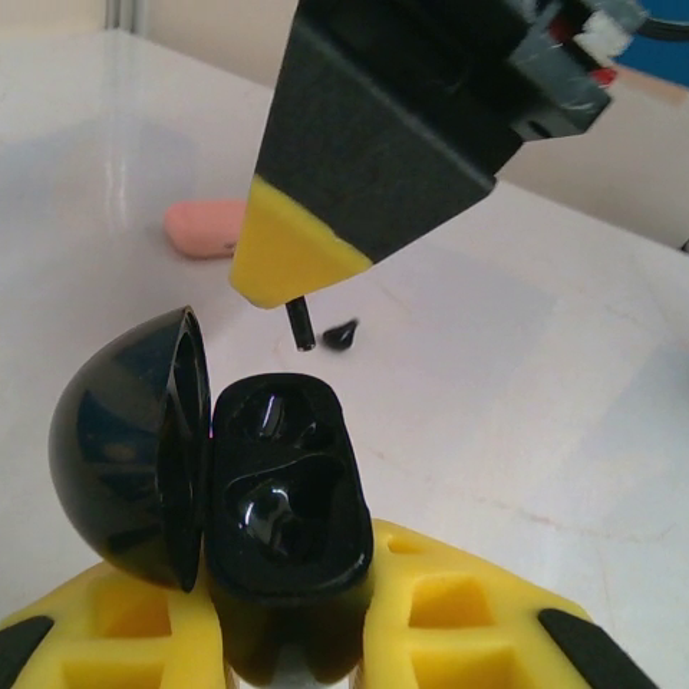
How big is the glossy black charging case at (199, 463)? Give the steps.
Actual span ≈ 4.1 cm
Opposite edges: (66, 390), (371, 557)
Span in pixels = sqrt((371 - 66)^2 + (557 - 390)^2) = 348 px
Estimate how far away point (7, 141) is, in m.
0.399
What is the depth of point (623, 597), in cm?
22.5
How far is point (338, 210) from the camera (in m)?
0.128
